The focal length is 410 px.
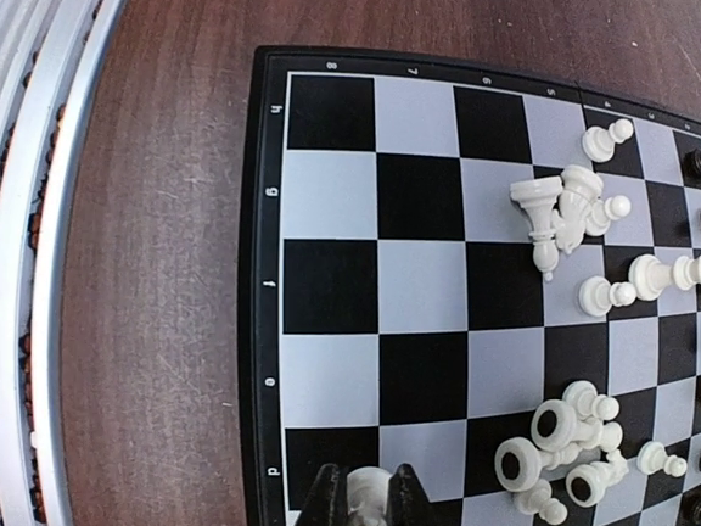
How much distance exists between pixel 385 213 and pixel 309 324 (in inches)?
1.78

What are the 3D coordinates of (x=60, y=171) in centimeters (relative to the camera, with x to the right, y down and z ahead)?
(-12.6, -3.9, 14.6)

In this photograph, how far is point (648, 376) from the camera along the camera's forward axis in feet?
0.472

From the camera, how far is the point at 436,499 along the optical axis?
13.0cm

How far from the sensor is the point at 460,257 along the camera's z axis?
0.463ft

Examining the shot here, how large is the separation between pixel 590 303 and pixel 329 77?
0.433 feet

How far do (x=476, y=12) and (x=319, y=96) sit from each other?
0.340ft

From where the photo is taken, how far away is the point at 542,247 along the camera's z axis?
0.453 ft

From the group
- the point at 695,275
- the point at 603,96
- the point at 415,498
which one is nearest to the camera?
the point at 415,498

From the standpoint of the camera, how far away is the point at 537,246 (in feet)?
0.456

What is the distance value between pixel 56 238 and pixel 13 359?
0.188ft

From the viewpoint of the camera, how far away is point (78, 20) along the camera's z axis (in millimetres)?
154

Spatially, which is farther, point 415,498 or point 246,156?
point 246,156

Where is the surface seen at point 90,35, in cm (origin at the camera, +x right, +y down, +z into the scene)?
(-12.8, -11.0, 15.4)

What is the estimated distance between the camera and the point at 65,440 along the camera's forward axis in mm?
134

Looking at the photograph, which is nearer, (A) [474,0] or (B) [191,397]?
(B) [191,397]

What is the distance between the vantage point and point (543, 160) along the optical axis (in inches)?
5.90

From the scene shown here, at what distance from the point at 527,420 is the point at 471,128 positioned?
0.370ft

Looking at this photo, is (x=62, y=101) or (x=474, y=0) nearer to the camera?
(x=62, y=101)

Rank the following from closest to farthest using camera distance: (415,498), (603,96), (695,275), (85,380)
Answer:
(415,498)
(695,275)
(85,380)
(603,96)

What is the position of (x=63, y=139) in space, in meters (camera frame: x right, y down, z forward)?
(-0.127, -0.054, 0.147)

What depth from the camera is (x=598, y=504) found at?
0.444ft

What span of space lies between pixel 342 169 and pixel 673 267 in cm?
13.2
